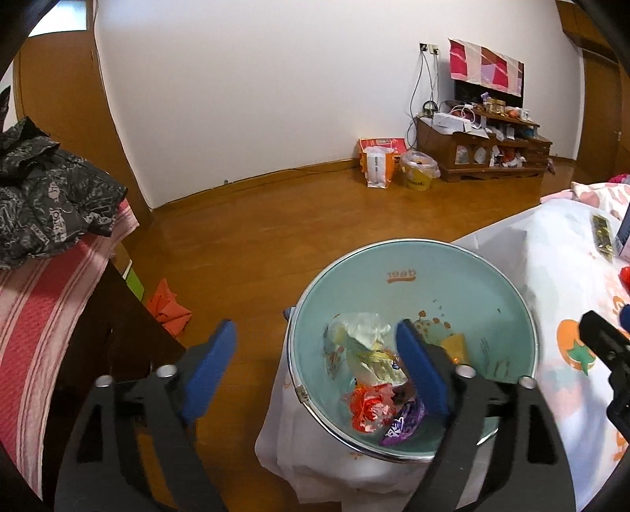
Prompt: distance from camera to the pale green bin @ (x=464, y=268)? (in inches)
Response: 9.2

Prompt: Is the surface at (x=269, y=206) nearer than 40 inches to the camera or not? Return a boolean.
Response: false

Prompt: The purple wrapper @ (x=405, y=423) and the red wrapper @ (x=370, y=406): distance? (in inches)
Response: 2.2

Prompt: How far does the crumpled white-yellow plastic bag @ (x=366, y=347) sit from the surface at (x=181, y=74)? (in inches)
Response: 77.8

